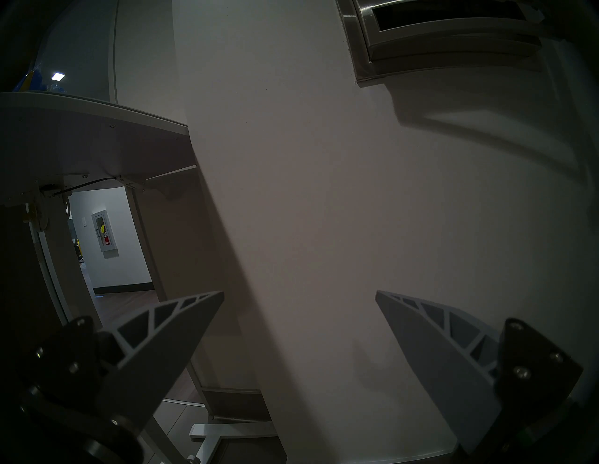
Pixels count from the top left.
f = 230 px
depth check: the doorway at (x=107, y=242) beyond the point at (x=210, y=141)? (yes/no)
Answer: Yes.
